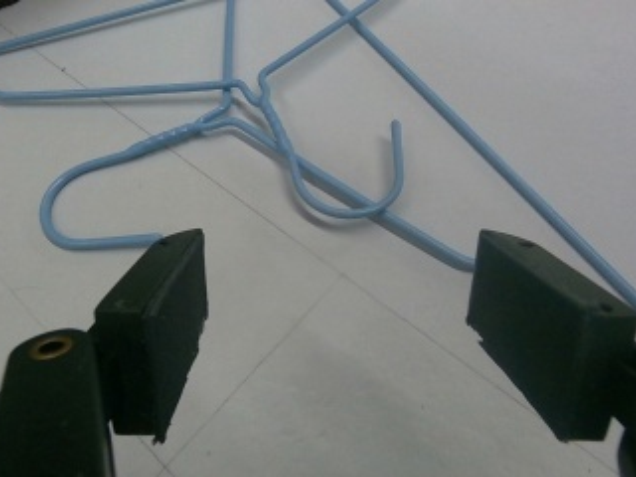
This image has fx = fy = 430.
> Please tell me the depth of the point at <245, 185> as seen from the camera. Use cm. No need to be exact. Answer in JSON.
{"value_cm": 20}
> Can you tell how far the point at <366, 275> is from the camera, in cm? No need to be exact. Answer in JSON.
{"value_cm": 18}
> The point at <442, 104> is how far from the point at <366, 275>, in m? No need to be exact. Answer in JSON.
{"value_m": 0.11}
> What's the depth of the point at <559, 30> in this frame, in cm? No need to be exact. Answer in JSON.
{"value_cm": 27}
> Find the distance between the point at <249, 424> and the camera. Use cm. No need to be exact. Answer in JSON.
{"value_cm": 14}
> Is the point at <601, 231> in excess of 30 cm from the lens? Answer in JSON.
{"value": false}
